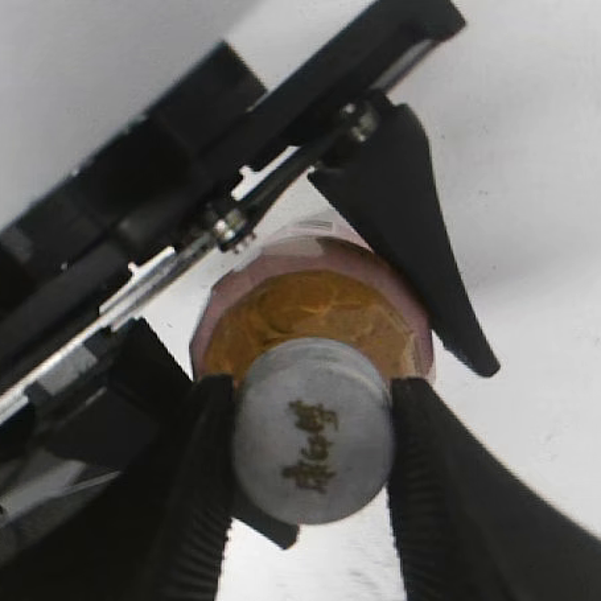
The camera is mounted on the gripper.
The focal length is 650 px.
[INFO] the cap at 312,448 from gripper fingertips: 1.5 centimeters
